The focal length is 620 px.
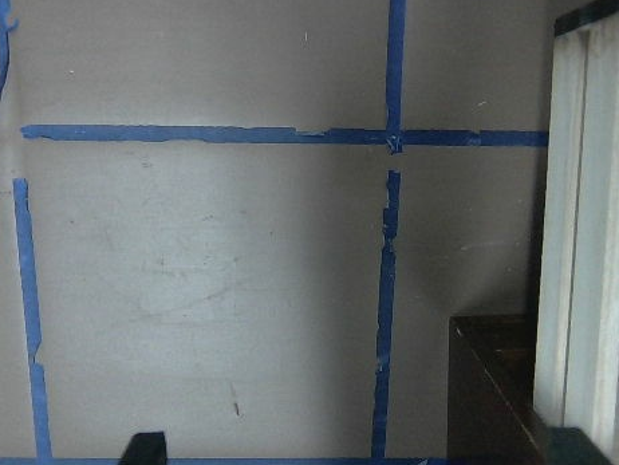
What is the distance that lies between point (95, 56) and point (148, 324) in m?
0.178

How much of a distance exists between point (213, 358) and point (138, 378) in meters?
0.054

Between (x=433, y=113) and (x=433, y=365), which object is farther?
(x=433, y=365)

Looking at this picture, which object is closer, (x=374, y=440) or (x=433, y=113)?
(x=433, y=113)

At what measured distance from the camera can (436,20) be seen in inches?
14.95

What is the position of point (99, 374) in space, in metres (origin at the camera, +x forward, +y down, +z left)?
(0.431, 0.098, 0.145)

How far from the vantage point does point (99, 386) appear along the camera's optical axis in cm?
43.3

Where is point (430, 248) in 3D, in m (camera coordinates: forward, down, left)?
(0.415, 0.011, -0.081)

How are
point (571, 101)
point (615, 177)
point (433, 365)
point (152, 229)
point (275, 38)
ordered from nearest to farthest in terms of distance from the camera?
1. point (615, 177)
2. point (571, 101)
3. point (275, 38)
4. point (152, 229)
5. point (433, 365)

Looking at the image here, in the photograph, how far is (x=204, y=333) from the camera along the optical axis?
1.396ft

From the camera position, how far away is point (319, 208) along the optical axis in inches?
15.99

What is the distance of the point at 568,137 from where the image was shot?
0.280 metres

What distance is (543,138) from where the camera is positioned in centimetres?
39.9

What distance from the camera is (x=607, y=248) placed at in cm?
25.1

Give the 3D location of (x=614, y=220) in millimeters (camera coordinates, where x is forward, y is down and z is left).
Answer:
(249, -5, -122)

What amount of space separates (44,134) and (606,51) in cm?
32.0

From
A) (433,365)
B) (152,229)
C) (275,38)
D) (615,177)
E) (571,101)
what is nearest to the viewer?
(615,177)

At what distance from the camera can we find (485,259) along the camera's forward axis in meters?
0.418

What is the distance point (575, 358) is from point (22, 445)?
0.376 metres

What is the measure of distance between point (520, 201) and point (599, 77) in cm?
16.2

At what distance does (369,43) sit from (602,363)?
22.8 cm

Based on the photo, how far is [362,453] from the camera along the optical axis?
0.452 metres

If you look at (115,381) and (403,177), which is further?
(115,381)
